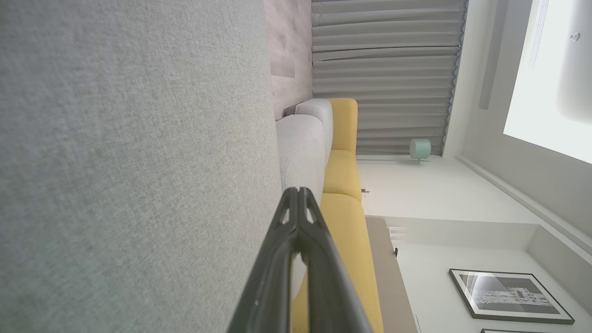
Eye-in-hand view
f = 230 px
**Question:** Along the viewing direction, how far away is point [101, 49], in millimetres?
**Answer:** 99 mm.

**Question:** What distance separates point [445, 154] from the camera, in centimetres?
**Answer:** 343 cm.

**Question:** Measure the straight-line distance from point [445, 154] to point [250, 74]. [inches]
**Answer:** 156 in.

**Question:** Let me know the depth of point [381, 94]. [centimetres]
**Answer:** 332 cm.

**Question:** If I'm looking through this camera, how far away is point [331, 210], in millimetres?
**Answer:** 1540 mm.

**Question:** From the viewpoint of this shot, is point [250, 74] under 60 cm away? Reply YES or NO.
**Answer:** YES.

